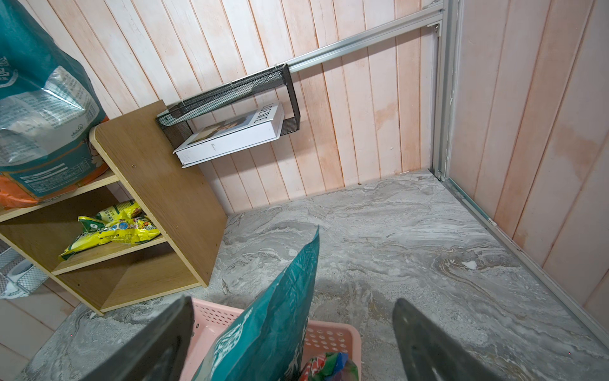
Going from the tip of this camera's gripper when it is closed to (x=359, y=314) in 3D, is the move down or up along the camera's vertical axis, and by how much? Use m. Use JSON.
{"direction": "down", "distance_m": 0.165}

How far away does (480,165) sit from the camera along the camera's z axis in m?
0.500

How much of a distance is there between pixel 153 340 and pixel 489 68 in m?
0.621

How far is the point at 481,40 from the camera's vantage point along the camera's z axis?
42.9 cm

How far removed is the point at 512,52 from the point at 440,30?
0.552ft

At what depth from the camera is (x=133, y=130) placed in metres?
0.430

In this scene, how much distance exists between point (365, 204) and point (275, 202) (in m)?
0.313

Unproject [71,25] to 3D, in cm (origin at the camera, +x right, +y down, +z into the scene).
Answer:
(-58.8, -40.3, 56.6)

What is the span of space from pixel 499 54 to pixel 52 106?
75.1 centimetres

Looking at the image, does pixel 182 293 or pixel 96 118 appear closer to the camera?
pixel 96 118

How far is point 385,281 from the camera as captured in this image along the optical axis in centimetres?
42.1

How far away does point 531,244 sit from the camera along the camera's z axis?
407 mm

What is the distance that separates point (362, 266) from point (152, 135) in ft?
1.768

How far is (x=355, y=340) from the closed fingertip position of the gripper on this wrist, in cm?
25.3

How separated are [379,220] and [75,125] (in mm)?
627

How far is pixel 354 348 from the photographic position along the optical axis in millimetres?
281

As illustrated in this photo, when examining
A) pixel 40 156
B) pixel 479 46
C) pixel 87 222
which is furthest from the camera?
pixel 87 222

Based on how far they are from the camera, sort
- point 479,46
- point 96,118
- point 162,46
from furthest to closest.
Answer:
point 162,46
point 479,46
point 96,118

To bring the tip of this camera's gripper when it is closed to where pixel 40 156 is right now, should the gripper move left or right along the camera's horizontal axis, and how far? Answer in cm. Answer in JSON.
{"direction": "left", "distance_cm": 37.0}

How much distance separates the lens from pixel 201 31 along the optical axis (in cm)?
55.4

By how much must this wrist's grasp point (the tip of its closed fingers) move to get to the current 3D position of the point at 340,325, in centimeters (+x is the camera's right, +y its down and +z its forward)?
(6.8, 13.3, 21.0)

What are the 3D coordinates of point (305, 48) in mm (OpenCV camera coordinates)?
(34, -335, 550)

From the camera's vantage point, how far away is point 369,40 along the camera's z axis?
505 mm

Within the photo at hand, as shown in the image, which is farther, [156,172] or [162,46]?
[162,46]

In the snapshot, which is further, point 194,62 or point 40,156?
point 194,62

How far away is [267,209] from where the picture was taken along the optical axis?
73.5cm

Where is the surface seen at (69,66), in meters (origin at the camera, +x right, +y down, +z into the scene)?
(-0.338, -0.172, 0.323)
